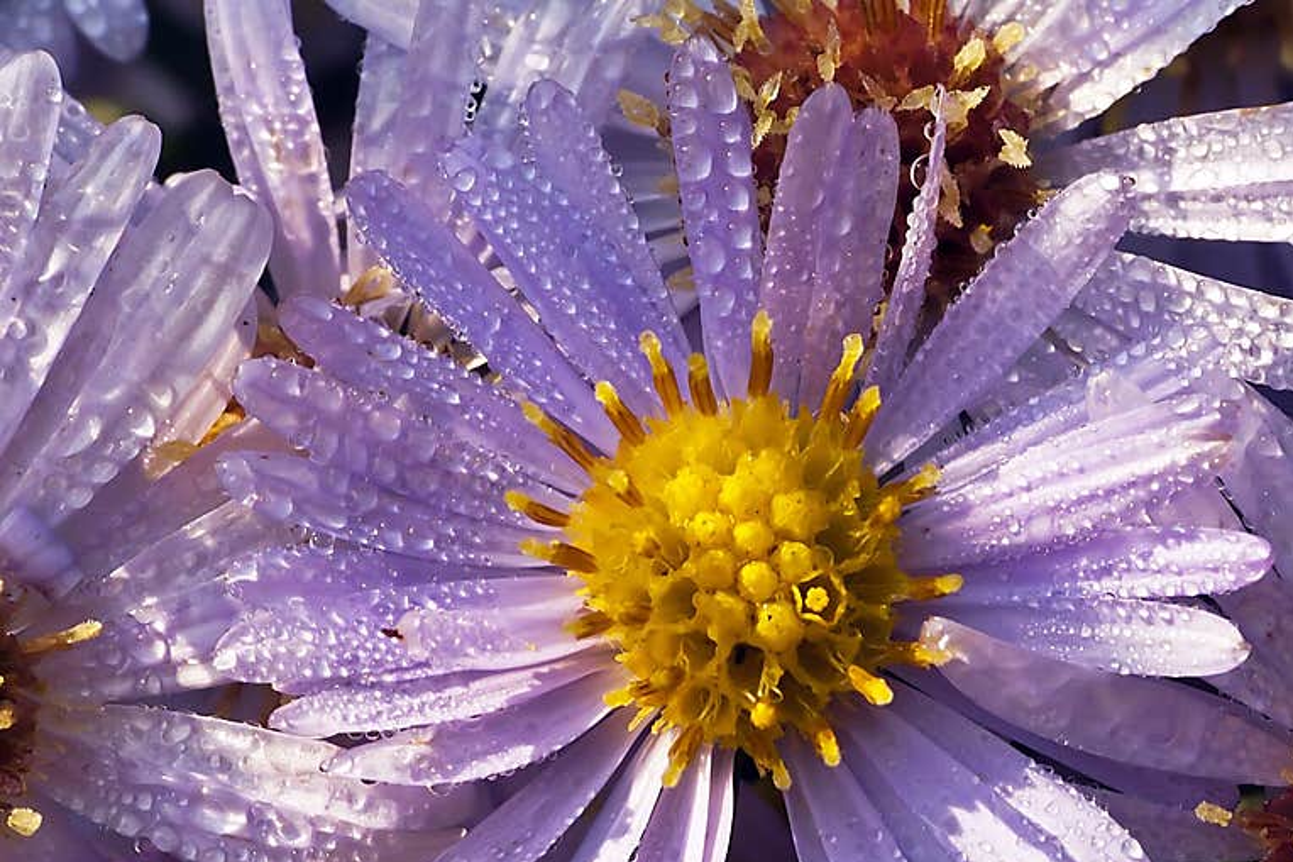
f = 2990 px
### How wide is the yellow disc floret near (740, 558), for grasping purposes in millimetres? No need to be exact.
approx. 13 mm

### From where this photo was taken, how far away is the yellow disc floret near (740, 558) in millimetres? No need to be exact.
approx. 86 mm

